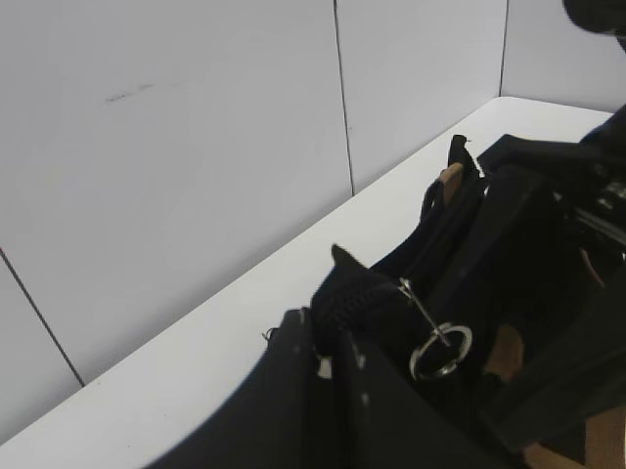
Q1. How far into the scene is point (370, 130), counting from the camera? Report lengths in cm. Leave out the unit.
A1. 62.0

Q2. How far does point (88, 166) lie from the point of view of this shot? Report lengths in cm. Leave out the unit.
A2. 37.4

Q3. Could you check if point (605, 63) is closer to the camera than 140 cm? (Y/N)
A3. Y

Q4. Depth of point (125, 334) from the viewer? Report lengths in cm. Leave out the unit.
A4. 44.4

